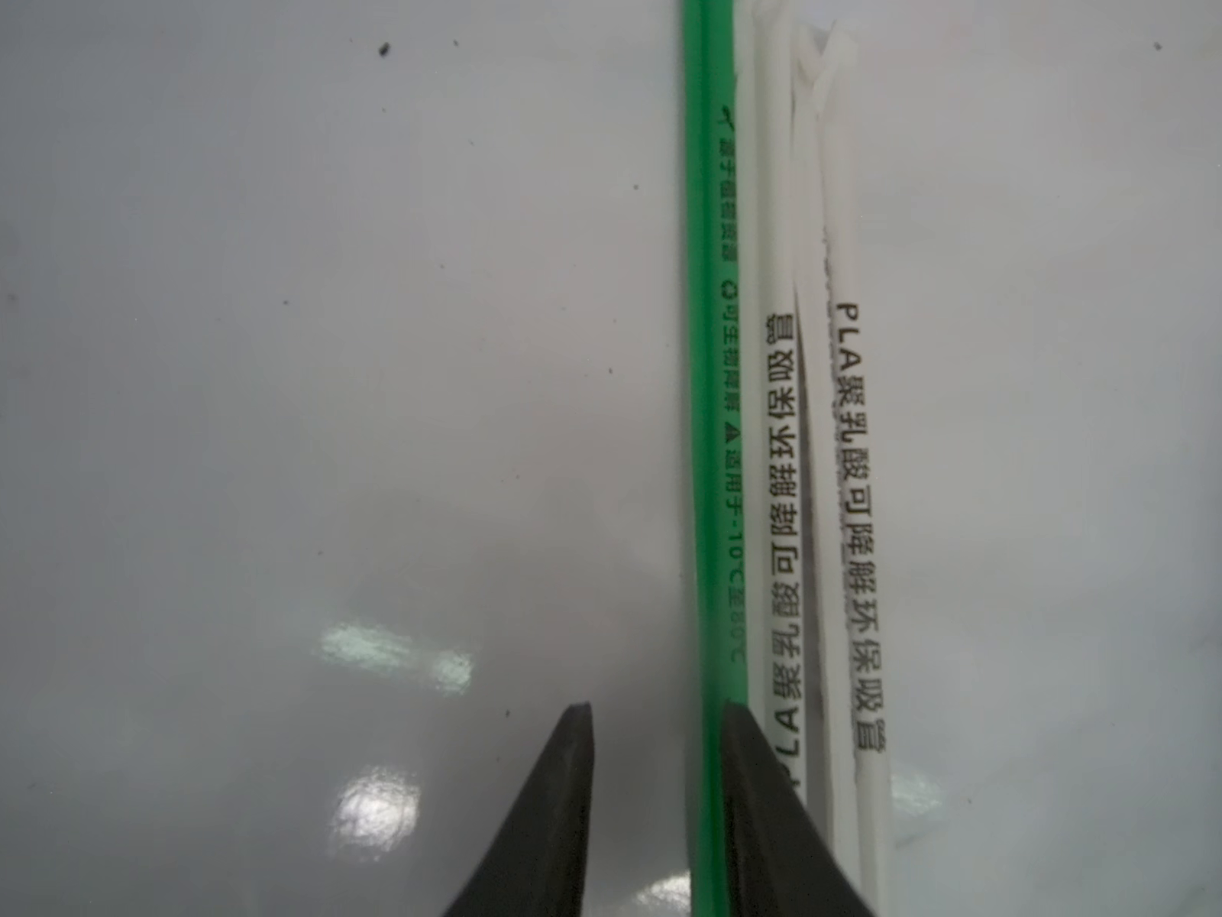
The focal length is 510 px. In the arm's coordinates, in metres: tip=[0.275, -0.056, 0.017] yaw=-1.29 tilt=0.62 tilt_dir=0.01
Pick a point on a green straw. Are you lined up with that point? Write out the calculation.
Green straw: at (704, 147)
Going straight down, the gripper lands at: (653, 721)
Offset right in the picture ≈ 0.011 m
Offset up in the picture ≈ 0.117 m
Picture right, in the arm's axes = (cos(yaw), sin(yaw)) = (cos(-1.29), sin(-1.29)) = (0.277, -0.961)
Picture up, in the arm's axes = (-sin(yaw), cos(yaw)) = (0.961, 0.277)
Move = offset right · picture right + offset up · picture up = 0.011 · (0.277, -0.961) + 0.117 · (0.961, 0.277) = (0.115, 0.022) m
Goal = tip + move = (0.275, -0.056) + (0.115, 0.022) = (0.390, -0.034) m
Distance to move = √(0.115² + 0.022²) = 0.117 m
Lined up (within 0.02 m)? 0.117 ≥ 0.02, so no
